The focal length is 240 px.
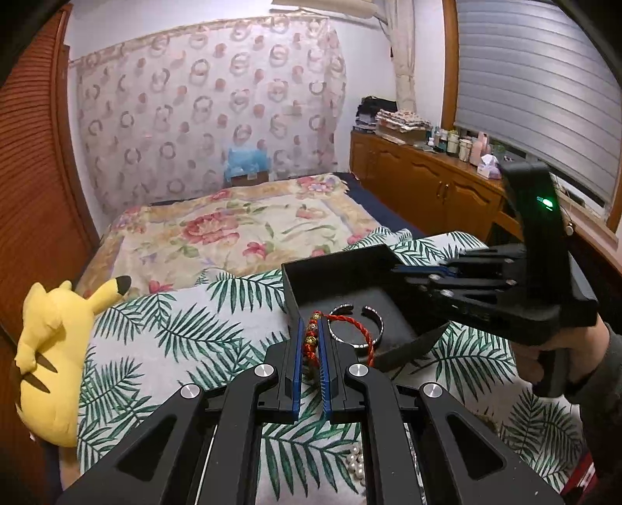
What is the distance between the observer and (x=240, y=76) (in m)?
1.375

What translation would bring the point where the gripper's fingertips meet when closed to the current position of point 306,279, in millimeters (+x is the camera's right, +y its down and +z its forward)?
(-5, -19, 133)

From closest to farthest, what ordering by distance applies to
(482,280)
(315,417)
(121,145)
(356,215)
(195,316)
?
(482,280) < (315,417) < (195,316) < (356,215) < (121,145)

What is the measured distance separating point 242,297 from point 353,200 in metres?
1.046

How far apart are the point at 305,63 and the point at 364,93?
0.628 meters

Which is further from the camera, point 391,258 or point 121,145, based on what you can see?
point 121,145

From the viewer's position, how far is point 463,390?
185 mm

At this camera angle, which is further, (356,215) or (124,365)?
(356,215)

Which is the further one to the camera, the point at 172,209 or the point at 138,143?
the point at 138,143

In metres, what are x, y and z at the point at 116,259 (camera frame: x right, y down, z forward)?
(-0.773, -0.020, 0.723)

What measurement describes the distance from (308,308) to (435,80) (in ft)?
6.943

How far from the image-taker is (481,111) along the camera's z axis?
1128 millimetres

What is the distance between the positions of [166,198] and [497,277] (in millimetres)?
2149

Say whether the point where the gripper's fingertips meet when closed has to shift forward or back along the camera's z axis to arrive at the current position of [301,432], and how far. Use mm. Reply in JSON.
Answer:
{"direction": "forward", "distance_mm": 36}

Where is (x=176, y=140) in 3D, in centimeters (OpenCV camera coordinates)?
(-105.4, -97.7, 147.3)

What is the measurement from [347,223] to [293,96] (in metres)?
1.385

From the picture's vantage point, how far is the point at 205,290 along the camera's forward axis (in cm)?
29.1

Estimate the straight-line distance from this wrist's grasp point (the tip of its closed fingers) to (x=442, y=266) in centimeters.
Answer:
12.9

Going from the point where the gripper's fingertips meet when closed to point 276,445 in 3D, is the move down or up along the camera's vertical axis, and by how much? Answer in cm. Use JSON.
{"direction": "down", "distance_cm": 11.6}

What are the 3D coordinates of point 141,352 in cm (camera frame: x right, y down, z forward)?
(-19.4, 10.1, 21.1)

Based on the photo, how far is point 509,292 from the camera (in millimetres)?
106

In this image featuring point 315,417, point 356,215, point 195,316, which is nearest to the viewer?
point 315,417

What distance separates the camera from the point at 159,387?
0.183 metres

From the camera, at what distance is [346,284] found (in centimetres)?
28.7

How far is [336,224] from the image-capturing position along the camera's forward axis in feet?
3.280

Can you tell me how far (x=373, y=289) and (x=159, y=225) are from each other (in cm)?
111.1

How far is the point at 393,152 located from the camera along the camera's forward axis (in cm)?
157.7
